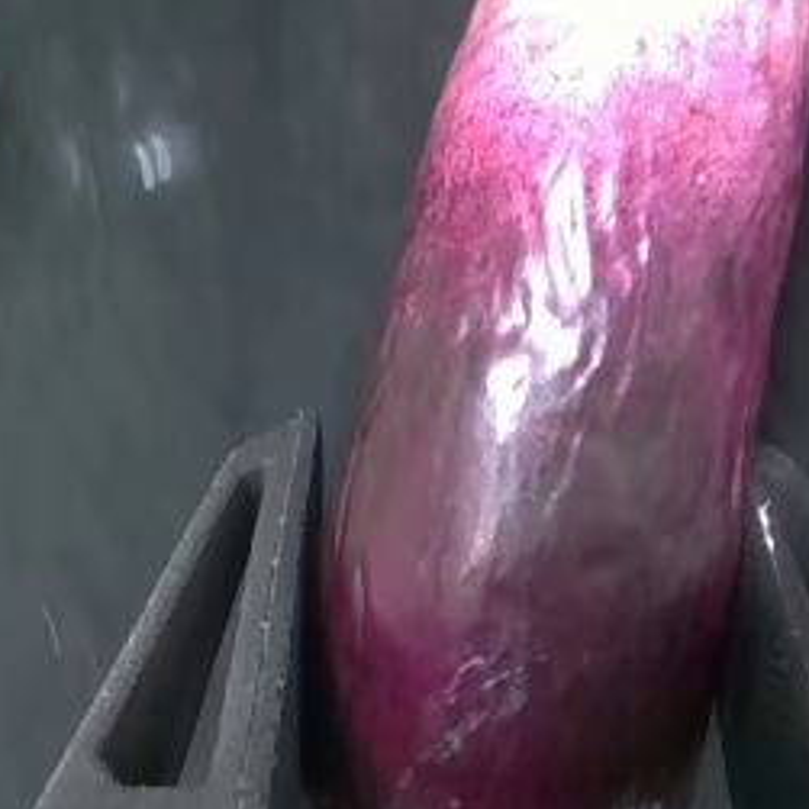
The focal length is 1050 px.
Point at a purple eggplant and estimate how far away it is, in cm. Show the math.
Location: (591, 401)
Endpoints: (351, 437), (742, 501)
Span in the image = sqrt((742 - 351)^2 + (501 - 437)^2) = 396 px
True span ≈ 4.5 cm
Depth = focal length * true span / span in the image = 1050 * 4.5 / 396 = 11.9 cm
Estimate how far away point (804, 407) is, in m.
0.135
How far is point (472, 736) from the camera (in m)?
0.113
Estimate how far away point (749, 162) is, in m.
0.111
